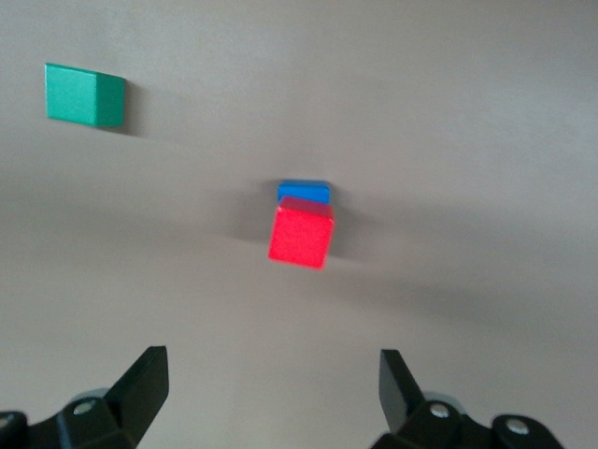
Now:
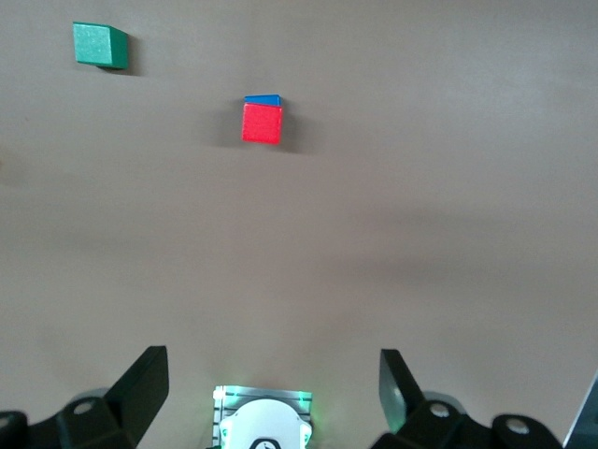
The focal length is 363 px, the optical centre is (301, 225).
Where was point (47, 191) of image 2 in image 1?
[3, 271]
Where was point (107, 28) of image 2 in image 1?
[94, 76]
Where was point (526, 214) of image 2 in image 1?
out of view
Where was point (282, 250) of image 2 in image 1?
[308, 379]
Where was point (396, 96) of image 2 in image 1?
[496, 196]
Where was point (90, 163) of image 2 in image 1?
[62, 242]
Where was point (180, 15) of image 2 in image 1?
[201, 60]
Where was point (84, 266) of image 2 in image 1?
[45, 367]
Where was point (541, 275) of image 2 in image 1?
out of view
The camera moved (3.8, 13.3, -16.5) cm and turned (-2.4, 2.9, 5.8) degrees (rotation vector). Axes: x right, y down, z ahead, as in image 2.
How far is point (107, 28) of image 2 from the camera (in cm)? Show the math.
In image 1: (94, 76)
Lens distortion: small
With the camera's turn undone = (94, 76) rotated by (2.4, -2.9, -5.8) degrees = (49, 77)
Disparity in x = 49 - 107 = -58 px
Pixels from centre = 49 - 301 = -252 px
Depth = (focal length × move right - pixels from centre × move ahead) / disparity = (363 × 3.8 - (-252) × (-16.5)) / (-58) = (1379.4 - 4158) / (-58) = -2778.6 / (-58) = 47.9 cm
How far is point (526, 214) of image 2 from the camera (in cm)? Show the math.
In image 1: out of view, so can't triangulate
Estimated depth ≈ 62.4 cm
